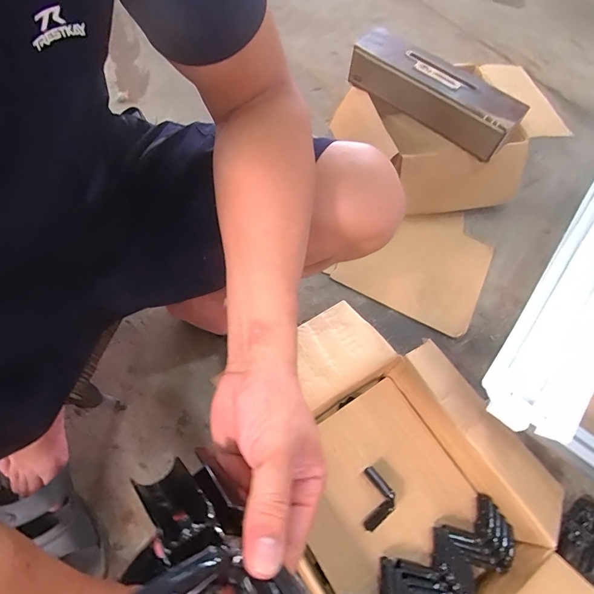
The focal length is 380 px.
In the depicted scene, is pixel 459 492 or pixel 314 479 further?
pixel 459 492

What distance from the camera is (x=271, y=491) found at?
21.8 centimetres

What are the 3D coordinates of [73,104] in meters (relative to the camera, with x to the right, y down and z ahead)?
(-0.164, -0.141, 0.276)

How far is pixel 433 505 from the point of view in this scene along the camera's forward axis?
58.5 cm

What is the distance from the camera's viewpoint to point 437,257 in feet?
2.82

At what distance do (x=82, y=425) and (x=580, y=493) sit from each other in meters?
0.87

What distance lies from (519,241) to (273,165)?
0.80 meters

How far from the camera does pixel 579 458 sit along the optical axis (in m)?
0.54

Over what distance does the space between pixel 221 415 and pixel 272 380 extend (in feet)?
0.18

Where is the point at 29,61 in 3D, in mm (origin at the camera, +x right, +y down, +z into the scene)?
(-163, -143, 229)

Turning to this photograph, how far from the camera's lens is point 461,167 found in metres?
0.84

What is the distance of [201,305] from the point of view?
62.8 centimetres

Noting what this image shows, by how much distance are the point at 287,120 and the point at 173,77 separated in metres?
0.98

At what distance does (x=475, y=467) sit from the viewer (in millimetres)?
573

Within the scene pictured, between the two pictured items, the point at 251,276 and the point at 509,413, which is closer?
the point at 251,276

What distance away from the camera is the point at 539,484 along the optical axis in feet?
1.87

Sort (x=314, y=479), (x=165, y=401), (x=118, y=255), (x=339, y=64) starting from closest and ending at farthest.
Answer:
(x=314, y=479), (x=118, y=255), (x=165, y=401), (x=339, y=64)

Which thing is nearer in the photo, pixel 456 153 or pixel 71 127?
pixel 71 127

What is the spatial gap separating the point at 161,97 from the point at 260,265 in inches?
42.14

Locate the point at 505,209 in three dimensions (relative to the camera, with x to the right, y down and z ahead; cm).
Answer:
(52.5, -22.0, 94.9)

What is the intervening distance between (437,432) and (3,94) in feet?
2.18

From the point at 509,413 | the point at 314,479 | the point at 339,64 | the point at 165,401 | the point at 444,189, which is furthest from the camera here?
the point at 339,64

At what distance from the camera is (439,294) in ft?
2.67
